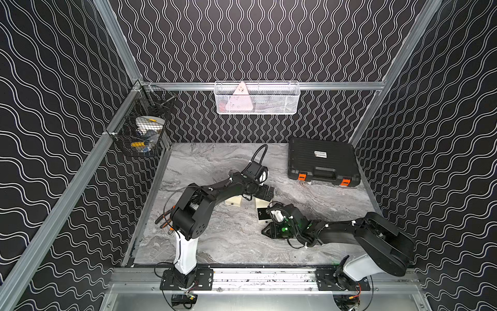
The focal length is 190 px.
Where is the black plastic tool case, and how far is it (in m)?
(309, 160), 1.065 m
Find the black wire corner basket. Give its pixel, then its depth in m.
(139, 129), 0.845 m
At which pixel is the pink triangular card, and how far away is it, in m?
(241, 100), 0.878 m
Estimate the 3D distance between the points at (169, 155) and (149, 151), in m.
0.37
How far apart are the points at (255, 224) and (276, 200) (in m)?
0.17
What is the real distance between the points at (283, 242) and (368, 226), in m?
0.42
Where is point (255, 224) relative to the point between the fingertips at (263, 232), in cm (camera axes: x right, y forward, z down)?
-3.6, 3.4, -2.3
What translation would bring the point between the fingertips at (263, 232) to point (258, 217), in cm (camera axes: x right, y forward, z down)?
-2.3, 2.9, -5.7
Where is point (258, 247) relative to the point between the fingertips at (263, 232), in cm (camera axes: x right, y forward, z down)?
-2.6, -2.7, 5.8
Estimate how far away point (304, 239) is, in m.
0.67
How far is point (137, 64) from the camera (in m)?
0.89
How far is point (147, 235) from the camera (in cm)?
87.3
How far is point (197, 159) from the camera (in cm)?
115.2
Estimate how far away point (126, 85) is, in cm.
87.9
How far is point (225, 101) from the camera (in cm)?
88.7
